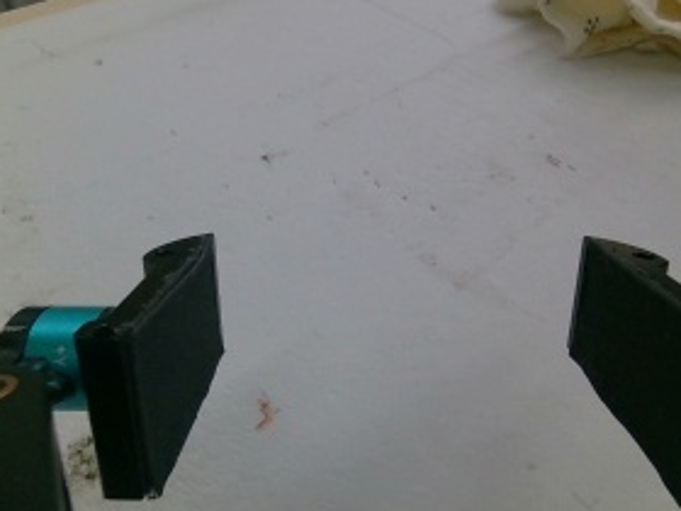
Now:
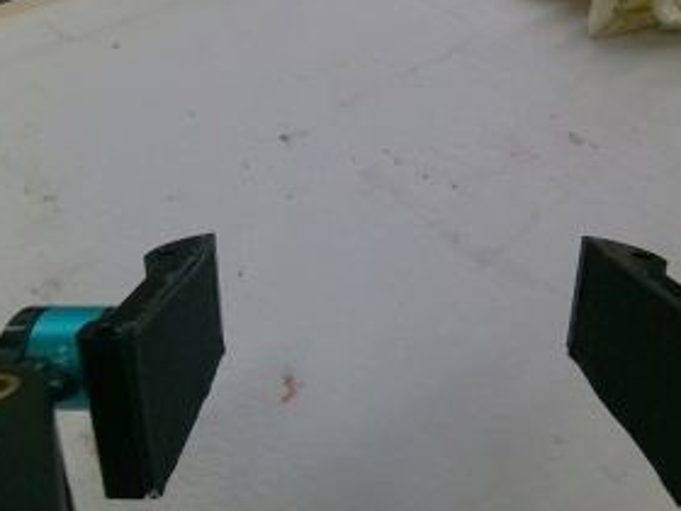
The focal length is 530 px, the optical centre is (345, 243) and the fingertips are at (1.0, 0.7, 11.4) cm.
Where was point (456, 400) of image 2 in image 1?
[431, 425]
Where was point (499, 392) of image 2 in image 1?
[475, 418]
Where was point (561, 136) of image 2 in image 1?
[539, 157]
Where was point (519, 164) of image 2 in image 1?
[497, 186]
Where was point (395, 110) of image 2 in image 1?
[376, 131]
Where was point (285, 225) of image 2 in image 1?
[265, 247]
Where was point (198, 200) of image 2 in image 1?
[178, 221]
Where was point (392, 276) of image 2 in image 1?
[370, 299]
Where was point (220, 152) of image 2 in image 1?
[200, 171]
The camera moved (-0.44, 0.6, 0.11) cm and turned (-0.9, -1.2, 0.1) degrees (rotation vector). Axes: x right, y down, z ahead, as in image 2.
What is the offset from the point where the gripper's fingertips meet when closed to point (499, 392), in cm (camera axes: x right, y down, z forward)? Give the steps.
Same point in image 1: (475, 418)
Lens distortion: small
With the camera's turn undone = (475, 418) rotated by (0.9, 1.2, -0.1) degrees = (486, 409)
Parallax in y = 409 − 392 = 17 px
Pixels from centre = 409 − 243 = 166 px
Depth = (focal length × move down − pixels from centre × move ahead) / parallax = (530 × 0.6 − 166 × 0.11) / 17 = (318 − 18.26) / 17 = 299.74 / 17 = 17.6 cm
Right of the camera = (x − centre x) × depth / focal length = (499 − 345) × 17.6 / 530 = 5.1 cm
Down from the camera = (y − centre y) × depth / focal length = (392 − 243) × 17.6 / 530 = 4.9 cm
Offset = (right, down, depth) − fingertips = (5.1, 4.9, 17.6) − (1.0, 0.7, 11.4) = (4.1, 4.2, 6.2) cm
Between the fingers? no
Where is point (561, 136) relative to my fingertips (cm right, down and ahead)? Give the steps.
Same point in image 1: (539, 157)
Lens distortion: small, but the point shifts too little to triangulate reliably
Estimated depth ≈ 27.0 cm
Right of the camera = (x − centre x) × depth / focal length = (561 − 345) × 27.0 / 530 = 11.0 cm
Down from the camera = (y − centre y) × depth / focal length = (136 − 243) × 27.0 / 530 = -5.5 cm
Offset = (right, down, depth) − fingertips = (11.0, -5.5, 27.0) − (1.0, 0.7, 11.4) = (10.0, -6.2, 15.6) cm
Between the fingers? no
